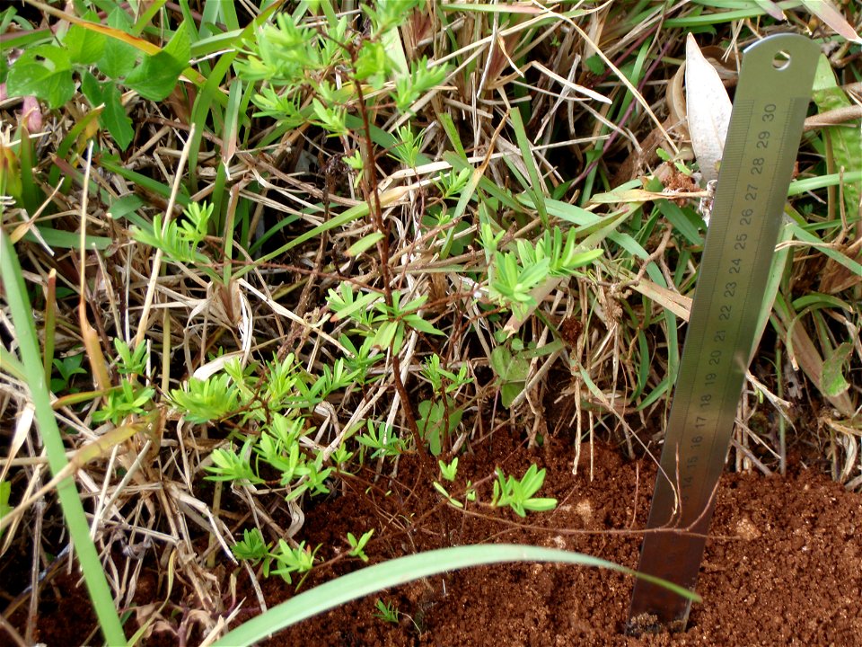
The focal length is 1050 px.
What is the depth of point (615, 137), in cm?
53.0
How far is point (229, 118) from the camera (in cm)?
48.2
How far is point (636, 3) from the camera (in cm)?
51.5
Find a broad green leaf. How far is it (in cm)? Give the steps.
Position in the image: (162, 67)
Edges: (139, 93), (189, 36)
Apparent size = √((189 − 139)² + (93 − 36)²) = 76 px
Actual size ≈ 3.3 cm
Depth = focal length × actual size / apparent size = 1050 × 3.3 / 76 = 45.6 cm
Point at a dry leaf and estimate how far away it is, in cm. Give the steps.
Position in the image: (705, 110)
Edges: (690, 34), (714, 178)
Apparent size = √((714 − 690)² + (178 − 34)²) = 146 px
Actual size ≈ 6.7 cm
Depth = focal length × actual size / apparent size = 1050 × 6.7 / 146 = 48.2 cm
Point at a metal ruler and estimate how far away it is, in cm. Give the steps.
Position in the image: (721, 317)
Edges: (654, 627), (788, 34)
Apparent size = √((788 − 654)² + (627 − 34)²) = 608 px
Actual size ≈ 24.6 cm
Depth = focal length × actual size / apparent size = 1050 × 24.6 / 608 = 42.5 cm
